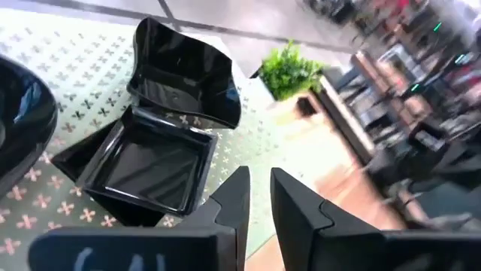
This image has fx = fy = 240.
Depth relative to the camera, the square plate @ 143,161 vs the wavy plate @ 189,71: closer or farther?
A) farther
B) closer

B)

Left or right in the image: which way should the square plate @ 143,161 be moved to line up with the gripper?
A) left
B) right

B)

In the camera frame, which vertical direction should the end effector take to move toward the wavy plate @ 189,71: up or down?
A) up
B) down

A)

Toward the wavy plate @ 189,71, does the square plate @ 143,161 need to move up or down in the image?
A) up
B) down

A)

The wavy plate @ 189,71 right or left of gripper?
A) right
B) left

B)

